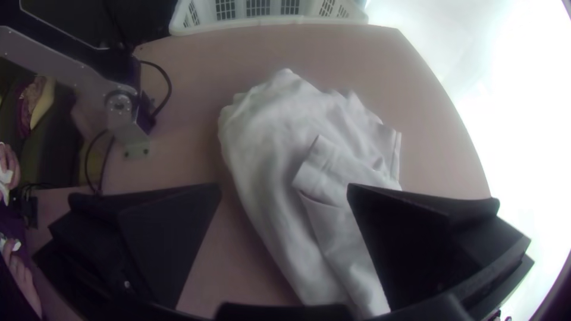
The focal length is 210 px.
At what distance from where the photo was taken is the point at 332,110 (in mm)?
274

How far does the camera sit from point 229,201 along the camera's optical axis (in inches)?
9.66

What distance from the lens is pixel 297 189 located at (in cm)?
20.4

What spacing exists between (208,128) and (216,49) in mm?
194

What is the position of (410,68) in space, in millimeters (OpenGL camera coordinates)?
(309, 170, -422)

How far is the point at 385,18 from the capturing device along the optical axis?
701 mm

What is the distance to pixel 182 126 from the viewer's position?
28.9cm

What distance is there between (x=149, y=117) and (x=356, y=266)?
35.0 cm

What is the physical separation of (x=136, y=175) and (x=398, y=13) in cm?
94.7

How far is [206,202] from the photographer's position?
88 millimetres

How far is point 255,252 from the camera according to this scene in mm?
219

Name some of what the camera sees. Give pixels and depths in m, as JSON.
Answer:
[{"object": "shirt", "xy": [267, 137], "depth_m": 0.230}]

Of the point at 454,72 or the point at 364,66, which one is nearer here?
the point at 364,66

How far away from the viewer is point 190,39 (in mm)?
394

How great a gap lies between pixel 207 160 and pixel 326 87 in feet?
0.76

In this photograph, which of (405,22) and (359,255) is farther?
(405,22)

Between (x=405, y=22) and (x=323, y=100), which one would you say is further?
(x=405, y=22)

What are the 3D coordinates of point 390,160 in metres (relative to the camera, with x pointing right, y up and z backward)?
(0.162, -0.037, -0.287)
